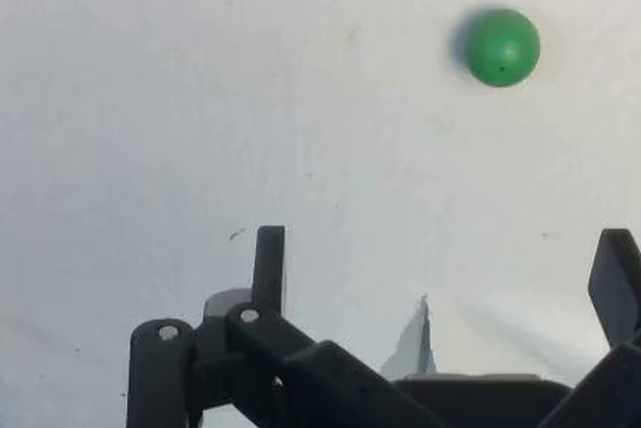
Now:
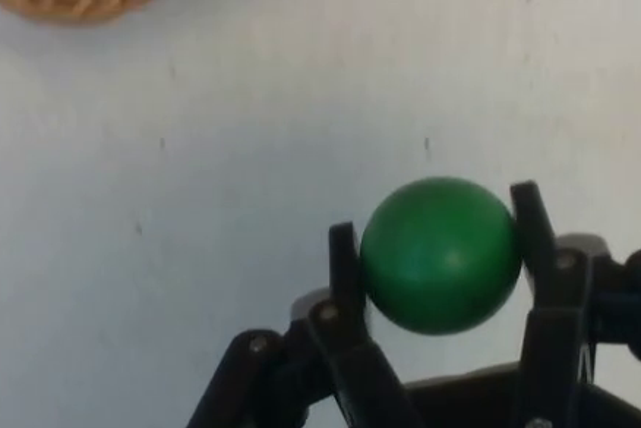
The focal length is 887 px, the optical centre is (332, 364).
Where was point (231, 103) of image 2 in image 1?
out of view
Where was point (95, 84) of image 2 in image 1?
out of view
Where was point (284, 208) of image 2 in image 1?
out of view
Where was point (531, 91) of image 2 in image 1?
out of view
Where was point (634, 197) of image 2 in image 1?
out of view
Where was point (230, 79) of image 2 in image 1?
out of view
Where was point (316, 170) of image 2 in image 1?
out of view
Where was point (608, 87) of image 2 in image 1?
out of view
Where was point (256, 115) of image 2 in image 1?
out of view
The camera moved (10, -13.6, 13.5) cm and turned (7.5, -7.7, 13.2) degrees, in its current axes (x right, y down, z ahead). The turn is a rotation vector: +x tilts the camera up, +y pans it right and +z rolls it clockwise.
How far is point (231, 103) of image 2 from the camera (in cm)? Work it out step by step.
Match in image 1: out of view, so can't triangulate
Depth ≈ 35.0 cm
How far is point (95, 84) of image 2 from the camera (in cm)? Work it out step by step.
Match in image 1: out of view, so can't triangulate
Depth ≈ 34.4 cm
